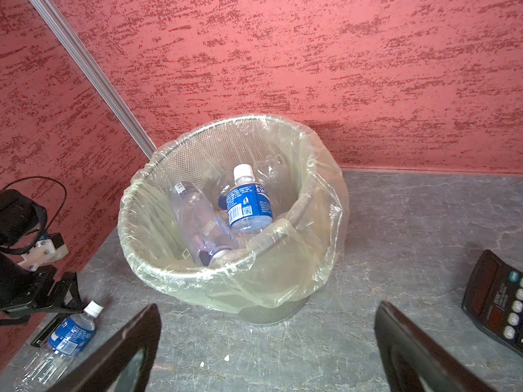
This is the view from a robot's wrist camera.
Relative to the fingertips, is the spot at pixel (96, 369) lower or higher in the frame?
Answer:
Lower
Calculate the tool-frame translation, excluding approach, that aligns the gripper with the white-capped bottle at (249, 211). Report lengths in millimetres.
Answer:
Left: 22 mm, then down: 64 mm
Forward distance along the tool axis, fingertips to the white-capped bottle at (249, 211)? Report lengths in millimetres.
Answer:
Approx. 189 mm
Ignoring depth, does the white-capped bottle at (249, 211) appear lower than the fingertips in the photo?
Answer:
No
